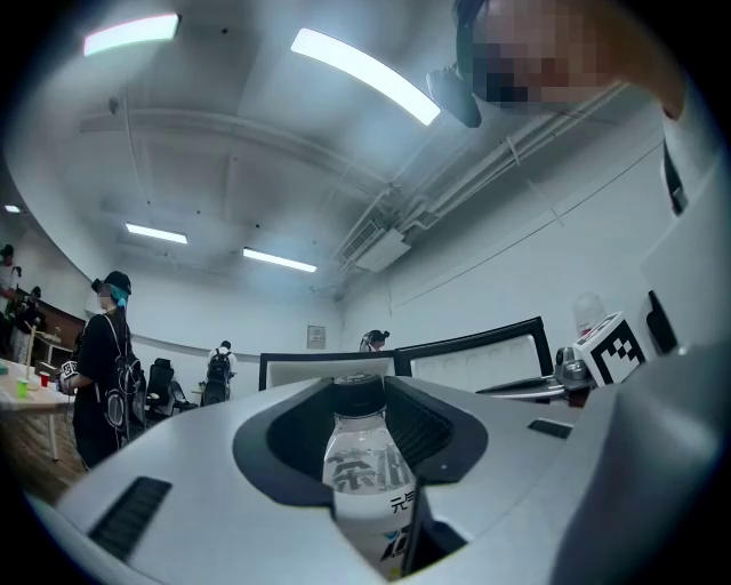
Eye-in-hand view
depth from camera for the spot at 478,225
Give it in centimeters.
189.6 centimeters

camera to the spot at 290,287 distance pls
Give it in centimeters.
402.3 centimeters

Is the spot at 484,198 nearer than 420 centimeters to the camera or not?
Yes

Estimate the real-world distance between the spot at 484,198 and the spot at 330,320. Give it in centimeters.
409.3 centimeters

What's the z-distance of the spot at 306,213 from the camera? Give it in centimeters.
253.0 centimeters

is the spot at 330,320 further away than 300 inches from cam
No

